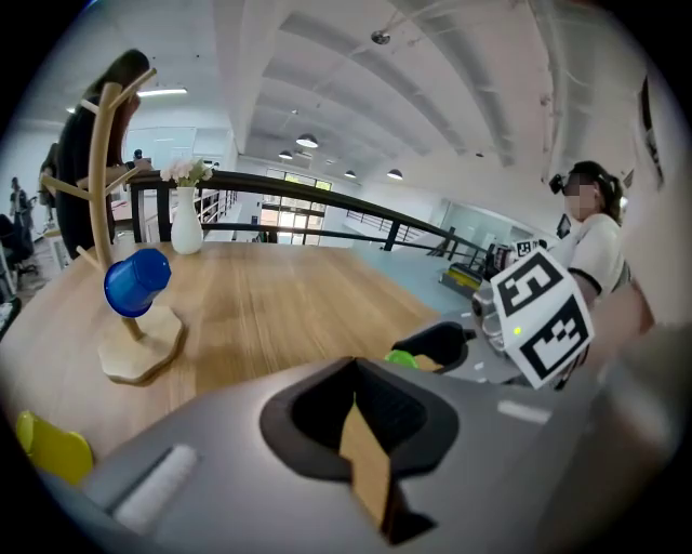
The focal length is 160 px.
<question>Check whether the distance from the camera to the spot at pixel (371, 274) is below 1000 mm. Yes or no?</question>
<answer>yes</answer>
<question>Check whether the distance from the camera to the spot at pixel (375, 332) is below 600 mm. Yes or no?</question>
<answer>yes</answer>
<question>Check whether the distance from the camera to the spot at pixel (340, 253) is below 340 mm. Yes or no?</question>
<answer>no</answer>
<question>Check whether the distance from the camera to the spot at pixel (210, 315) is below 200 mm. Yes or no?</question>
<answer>no</answer>
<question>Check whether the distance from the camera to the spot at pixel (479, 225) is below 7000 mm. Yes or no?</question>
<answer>yes</answer>
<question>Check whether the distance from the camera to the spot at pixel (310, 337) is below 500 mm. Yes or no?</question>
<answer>yes</answer>
